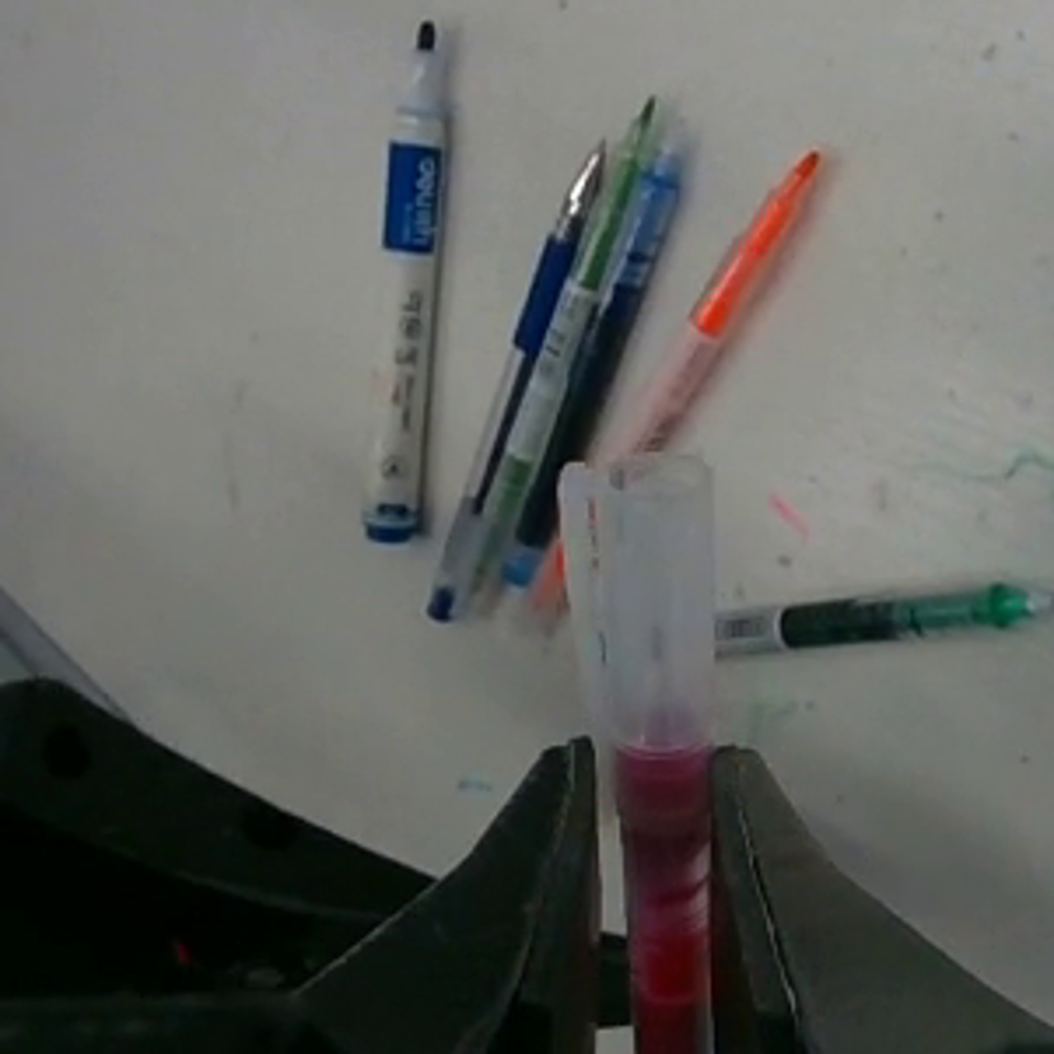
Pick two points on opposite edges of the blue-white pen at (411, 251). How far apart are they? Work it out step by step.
Physical span ~ 13.8 cm
Edge pixels: (391, 542), (427, 21)
Apparent span = sqrt((427 - 391)**2 + (542 - 21)**2) = 522 px
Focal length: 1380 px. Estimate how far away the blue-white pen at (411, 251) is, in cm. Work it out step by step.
Depth = focal length * physical span / apparent span = 1380 * 13.8 / 522 = 36.5 cm
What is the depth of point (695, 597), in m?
0.143
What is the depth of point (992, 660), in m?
0.270
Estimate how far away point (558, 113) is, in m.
0.334
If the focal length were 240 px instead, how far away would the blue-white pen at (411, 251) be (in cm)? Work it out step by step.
Depth = focal length * physical span / apparent span = 240 * 13.8 / 522 = 6.3 cm
